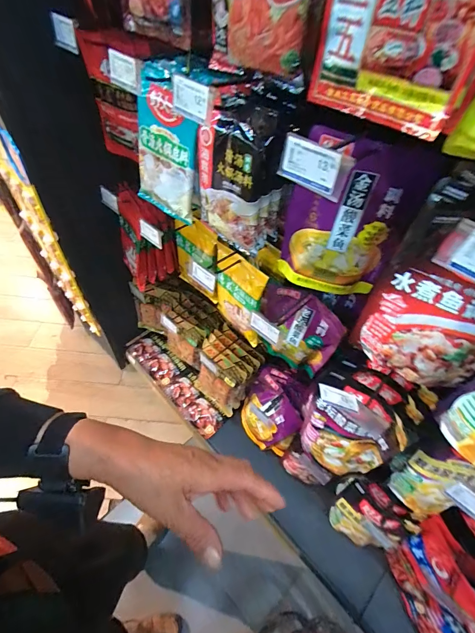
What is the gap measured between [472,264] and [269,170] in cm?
31.4

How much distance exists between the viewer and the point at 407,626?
35.17 inches

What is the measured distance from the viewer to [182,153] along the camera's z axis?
572 mm

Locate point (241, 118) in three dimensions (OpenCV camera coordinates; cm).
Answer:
(0.7, -28.8, 45.5)

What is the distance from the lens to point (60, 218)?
3.254ft

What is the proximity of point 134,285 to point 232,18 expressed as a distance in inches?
31.49

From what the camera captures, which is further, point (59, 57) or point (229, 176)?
point (59, 57)

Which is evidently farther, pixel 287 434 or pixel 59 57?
pixel 287 434

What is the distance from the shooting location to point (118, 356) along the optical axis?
1432 mm

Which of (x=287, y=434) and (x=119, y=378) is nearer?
(x=287, y=434)

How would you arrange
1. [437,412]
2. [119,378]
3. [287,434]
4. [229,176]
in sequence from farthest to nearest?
[119,378] > [287,434] > [229,176] > [437,412]

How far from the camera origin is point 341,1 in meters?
0.32

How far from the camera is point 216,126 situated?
0.49 metres

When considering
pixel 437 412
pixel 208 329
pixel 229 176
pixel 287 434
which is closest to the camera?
pixel 437 412

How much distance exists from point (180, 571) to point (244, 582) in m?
0.22

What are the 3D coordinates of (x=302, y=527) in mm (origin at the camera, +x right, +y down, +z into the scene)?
(215, 697, 1035)

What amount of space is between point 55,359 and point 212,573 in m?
1.09

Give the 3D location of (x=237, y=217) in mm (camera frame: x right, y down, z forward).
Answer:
(0, -173, 548)

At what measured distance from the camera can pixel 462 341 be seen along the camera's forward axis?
0.42 meters

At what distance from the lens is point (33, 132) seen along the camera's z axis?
787 mm

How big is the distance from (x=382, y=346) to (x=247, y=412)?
68.9 cm

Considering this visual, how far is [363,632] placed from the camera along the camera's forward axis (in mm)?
892

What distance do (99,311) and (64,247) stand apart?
295mm
